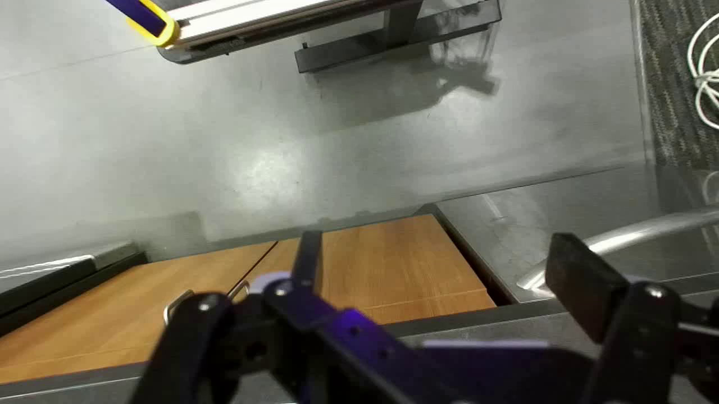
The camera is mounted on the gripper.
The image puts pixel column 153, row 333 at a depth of 67 centimeters.
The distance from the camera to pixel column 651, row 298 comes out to 11 centimeters.
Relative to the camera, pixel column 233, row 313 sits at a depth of 11 centimeters.
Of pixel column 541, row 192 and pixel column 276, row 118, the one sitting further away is pixel column 276, row 118.
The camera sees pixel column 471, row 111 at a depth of 128 centimeters.
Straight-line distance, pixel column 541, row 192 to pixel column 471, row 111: 34 centimeters.
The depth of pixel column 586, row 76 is 123 centimeters.
